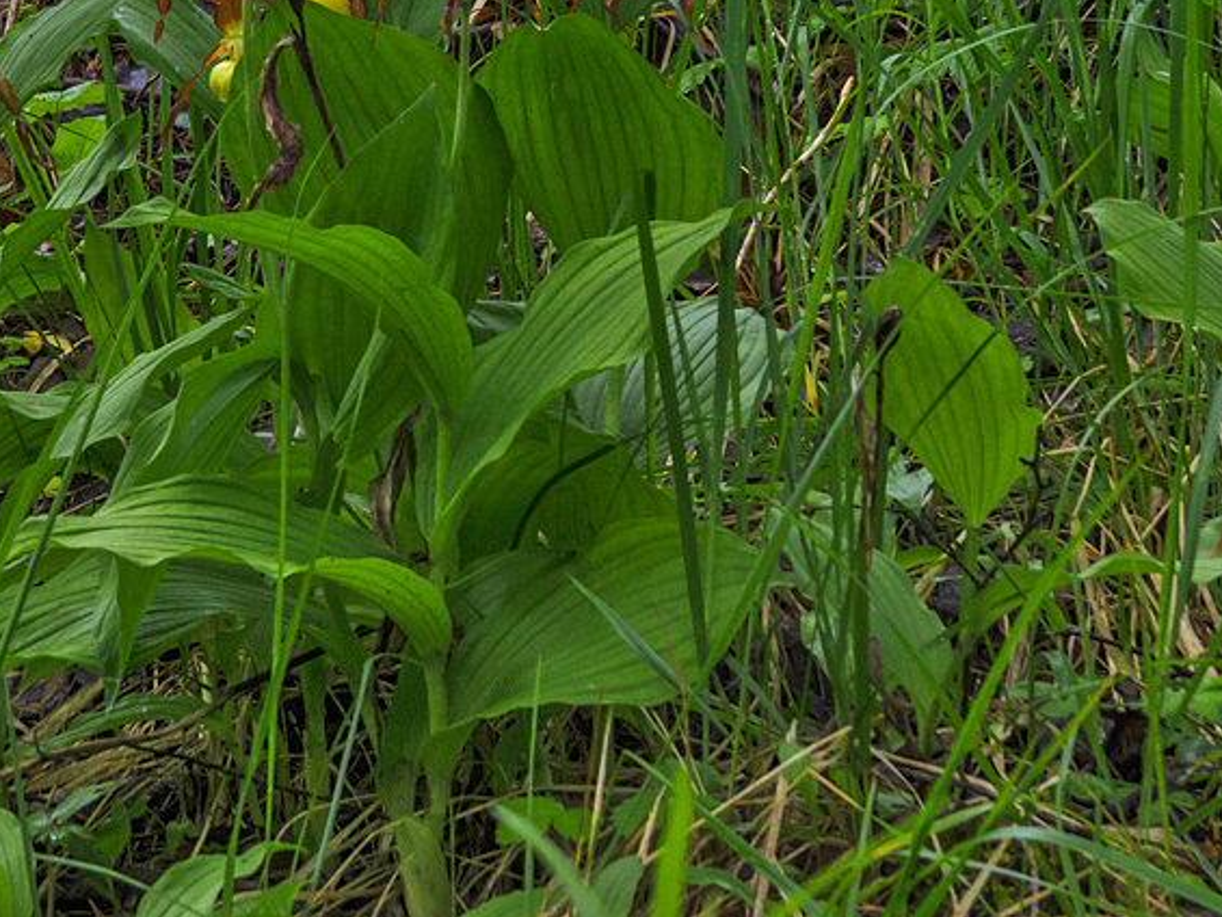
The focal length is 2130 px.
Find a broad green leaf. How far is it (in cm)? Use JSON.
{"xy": [260, 543], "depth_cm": 73.9}
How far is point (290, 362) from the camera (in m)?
0.801
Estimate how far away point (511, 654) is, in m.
0.745
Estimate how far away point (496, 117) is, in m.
0.819
